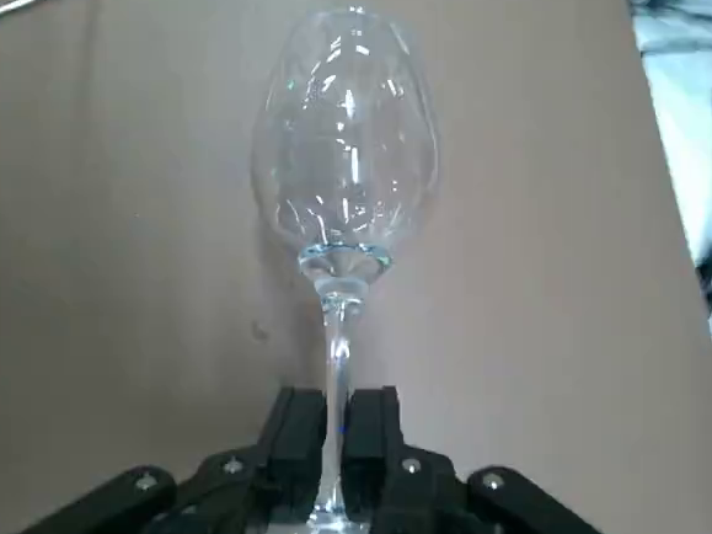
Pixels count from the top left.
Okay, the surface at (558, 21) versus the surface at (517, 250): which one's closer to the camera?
The surface at (517, 250) is in front.

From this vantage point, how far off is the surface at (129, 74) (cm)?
About 34.3 cm.

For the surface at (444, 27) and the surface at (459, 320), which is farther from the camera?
The surface at (444, 27) is deeper.

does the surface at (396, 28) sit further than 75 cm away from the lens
no

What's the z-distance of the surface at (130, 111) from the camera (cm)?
Close to 33.7 cm.

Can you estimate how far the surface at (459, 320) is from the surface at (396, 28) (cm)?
Best guess: 22.5 cm.

